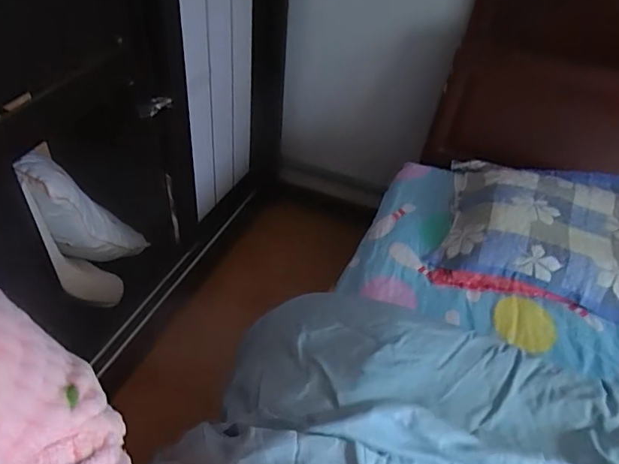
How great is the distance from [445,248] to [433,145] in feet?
1.249

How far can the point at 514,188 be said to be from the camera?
128.6 centimetres

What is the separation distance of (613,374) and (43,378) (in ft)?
3.450

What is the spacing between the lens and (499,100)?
1484 millimetres

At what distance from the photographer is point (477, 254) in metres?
1.150

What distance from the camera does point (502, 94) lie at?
148.2 cm

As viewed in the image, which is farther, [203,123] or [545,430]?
[203,123]

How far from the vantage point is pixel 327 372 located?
81.9 cm

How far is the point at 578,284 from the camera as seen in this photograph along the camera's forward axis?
111.4 centimetres

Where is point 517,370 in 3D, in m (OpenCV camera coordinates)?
(0.356, 0.246, 0.893)

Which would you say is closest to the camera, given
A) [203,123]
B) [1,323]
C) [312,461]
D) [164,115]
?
[1,323]

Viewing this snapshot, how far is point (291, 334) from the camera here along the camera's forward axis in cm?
94.4

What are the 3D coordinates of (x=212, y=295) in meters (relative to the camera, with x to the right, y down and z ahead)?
(-0.344, 0.227, 1.726)

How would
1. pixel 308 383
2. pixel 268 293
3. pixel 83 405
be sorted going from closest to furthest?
pixel 83 405
pixel 308 383
pixel 268 293

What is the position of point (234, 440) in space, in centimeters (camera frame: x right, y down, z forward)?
(-9.7, 26.7, 61.1)

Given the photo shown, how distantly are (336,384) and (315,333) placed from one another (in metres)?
0.145

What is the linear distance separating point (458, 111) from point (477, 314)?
0.645 meters

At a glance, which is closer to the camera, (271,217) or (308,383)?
(308,383)

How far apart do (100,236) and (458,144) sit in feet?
3.324

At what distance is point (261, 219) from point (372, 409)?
131.4cm

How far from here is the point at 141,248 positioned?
1598 millimetres

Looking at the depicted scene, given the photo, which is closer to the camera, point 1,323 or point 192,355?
point 1,323

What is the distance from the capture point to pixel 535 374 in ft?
2.921
